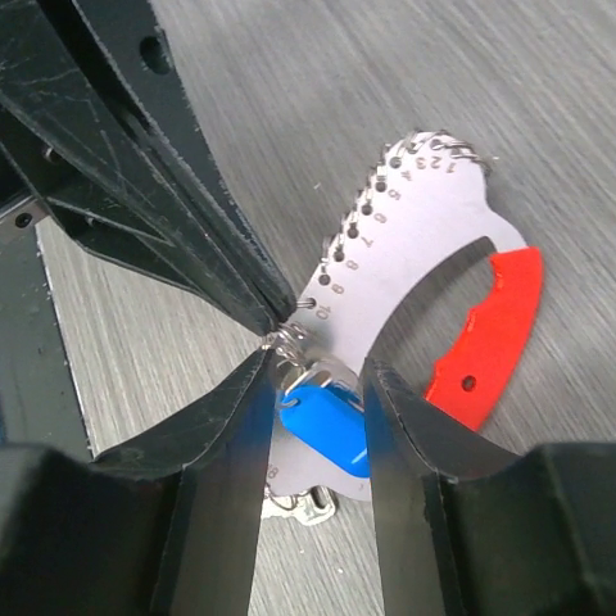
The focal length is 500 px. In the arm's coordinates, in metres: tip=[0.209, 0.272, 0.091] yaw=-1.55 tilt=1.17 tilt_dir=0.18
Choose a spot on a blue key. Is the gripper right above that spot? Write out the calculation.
Blue key: at (318, 417)
Going straight down, the gripper lands at: (345, 379)
Offset right in the image ~ -0.009 m
Offset up in the image ~ -0.013 m
Image right, in the arm's axes = (cos(yaw), sin(yaw)) = (cos(-1.55), sin(-1.55)) = (0.021, -1.000)
Image up, in the arm's axes = (-sin(yaw), cos(yaw)) = (1.000, 0.021)
Move = offset right * image right + offset up * image up = -0.009 * (0.021, -1.000) + (-0.013) * (1.000, 0.021) = (-0.013, 0.009) m
New position = tip + move = (0.209, 0.272) + (-0.013, 0.009) = (0.196, 0.281) m
Distance to move = sqrt((-0.013)**2 + 0.009**2) = 0.016 m
Lined up (within 0.02 m)? 0.016 < 0.02, so yes
